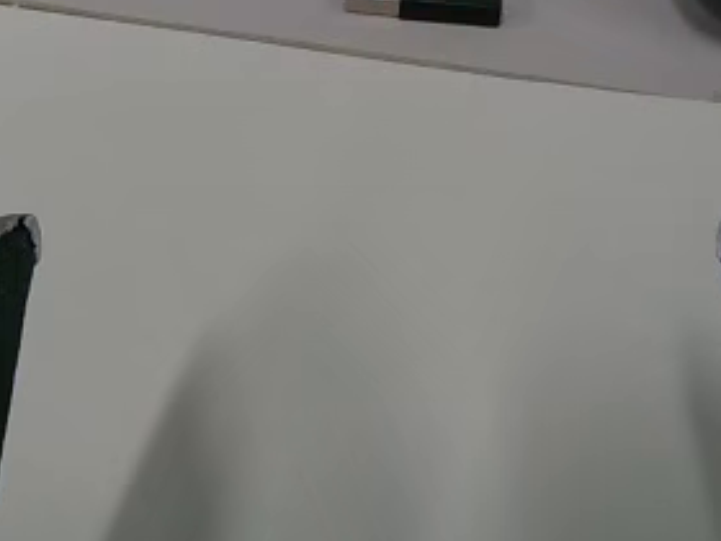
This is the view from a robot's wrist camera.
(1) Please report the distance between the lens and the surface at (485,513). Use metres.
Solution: 0.132
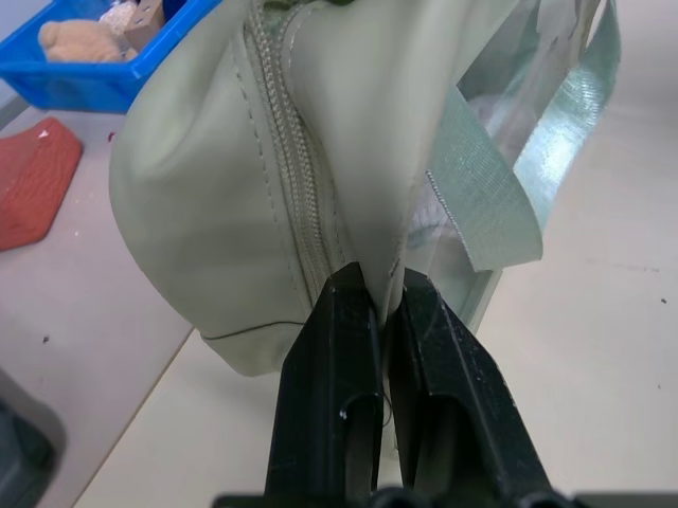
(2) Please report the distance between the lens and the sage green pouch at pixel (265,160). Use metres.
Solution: 0.090
